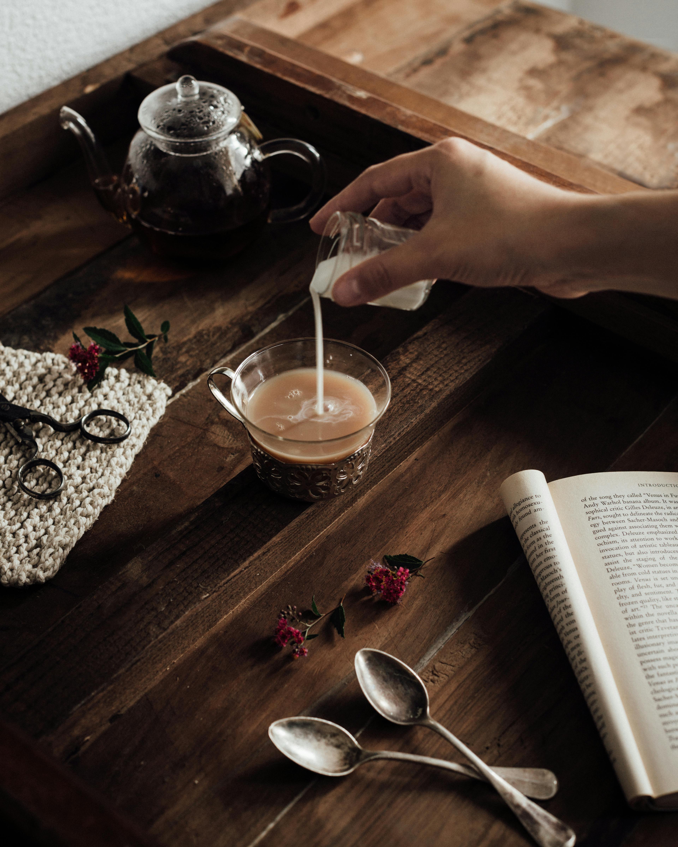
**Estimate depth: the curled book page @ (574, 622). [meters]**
0.569 meters

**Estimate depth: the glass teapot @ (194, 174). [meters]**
0.705 meters

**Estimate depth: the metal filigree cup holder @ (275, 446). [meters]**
0.579 meters

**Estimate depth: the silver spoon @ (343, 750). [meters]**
0.537 meters

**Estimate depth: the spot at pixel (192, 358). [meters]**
0.708 meters

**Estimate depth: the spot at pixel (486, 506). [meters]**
0.637 meters

